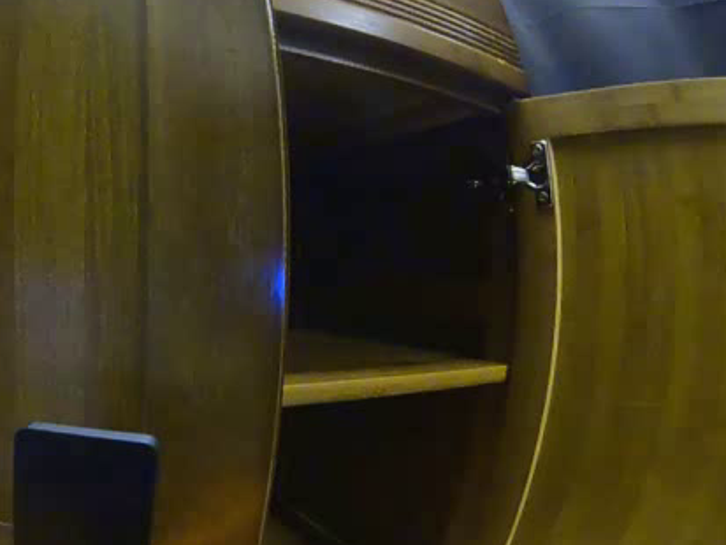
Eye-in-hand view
Tell me how far it is between pixel 95,538 and pixel 324,315.
[1] 246 millimetres
[2] 489 millimetres
Answer: 2
Tell me how far it is between pixel 348,472 and pixel 99,484.
[1] 308 millimetres
[2] 200 millimetres
[3] 476 millimetres
Answer: 3
Tell me how far it is between pixel 210,57 and pixel 259,162.
[1] 16 millimetres
[2] 33 millimetres
Answer: 2
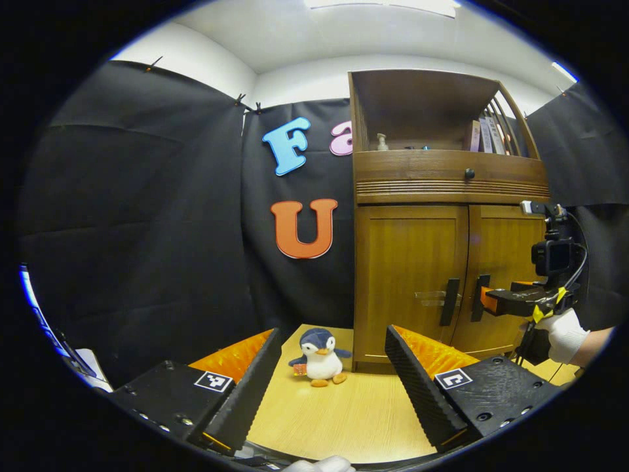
Tell me how far it is between pixel 485,218 and pixel 365,88.
[1] 420 millimetres
[2] 630 millimetres
Answer: 2
Tell me how far it is between pixel 384,118 and pixel 510,176.
[1] 2437 millimetres
[2] 1217 millimetres
[3] 303 millimetres
[4] 607 millimetres
Answer: 4
Tell me how far it is between pixel 484,109 and pixel 394,345.
[1] 1812 millimetres
[2] 3338 millimetres
[3] 983 millimetres
[4] 534 millimetres
Answer: 3
